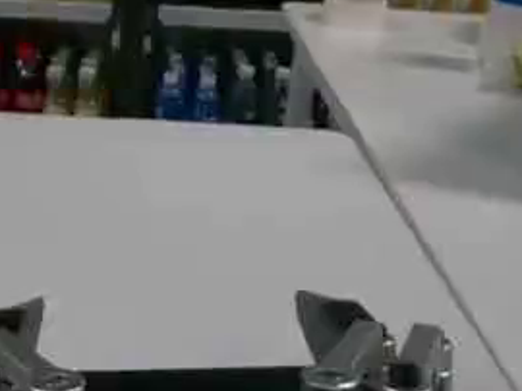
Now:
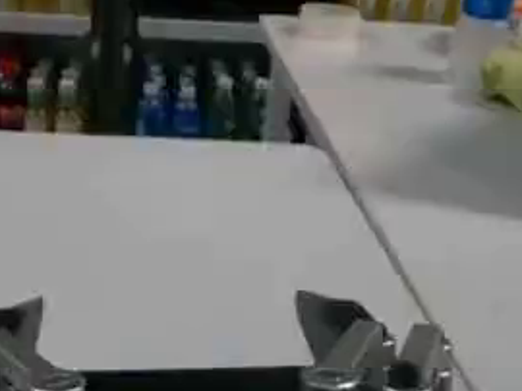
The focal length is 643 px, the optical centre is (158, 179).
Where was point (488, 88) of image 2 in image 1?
[520, 76]
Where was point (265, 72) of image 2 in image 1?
[287, 61]
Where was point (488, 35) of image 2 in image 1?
[519, 23]
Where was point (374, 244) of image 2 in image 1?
[404, 233]
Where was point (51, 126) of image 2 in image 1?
[70, 110]
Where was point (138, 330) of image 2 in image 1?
[162, 315]
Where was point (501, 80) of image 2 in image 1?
out of view
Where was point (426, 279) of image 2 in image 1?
[459, 269]
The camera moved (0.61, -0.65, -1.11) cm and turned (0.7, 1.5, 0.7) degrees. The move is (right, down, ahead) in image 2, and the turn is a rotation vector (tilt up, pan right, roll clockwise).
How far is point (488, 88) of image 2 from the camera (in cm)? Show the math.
Match in image 1: (520, 76)
Lens distortion: small
Without the rotation = (520, 76) rotated by (-0.7, -1.5, -0.7) degrees = (496, 81)
Shift in x = 496 − 488 = 8 px, too small to triangulate
Estimated depth ≈ 82.1 cm
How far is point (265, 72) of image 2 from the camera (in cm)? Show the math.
Match in image 1: (287, 61)
Lens distortion: small
Without the rotation = (287, 61) rotated by (-0.7, -1.5, -0.7) degrees = (268, 68)
Shift in y = 68 − 72 = -4 px, too small to triangulate
Estimated depth ≈ 150.7 cm
